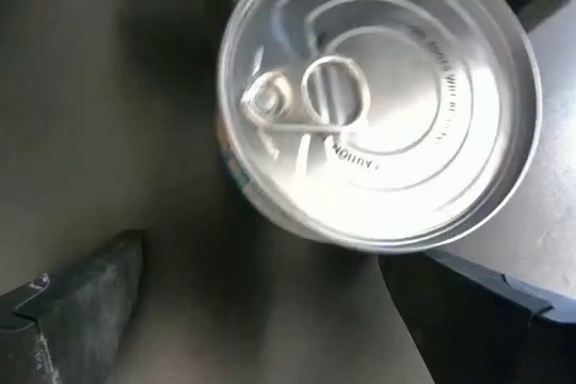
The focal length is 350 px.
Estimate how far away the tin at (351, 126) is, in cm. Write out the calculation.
Real span: about 7.8 cm
Endpoints: (220, 126), (540, 126)
Span in pixels = 540 - 220 = 320 px
Depth = focal length * real span / span in pixels = 350 * 7.8 / 320 = 8.5 cm
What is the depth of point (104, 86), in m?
0.120
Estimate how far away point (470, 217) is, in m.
0.082
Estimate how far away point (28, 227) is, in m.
0.112
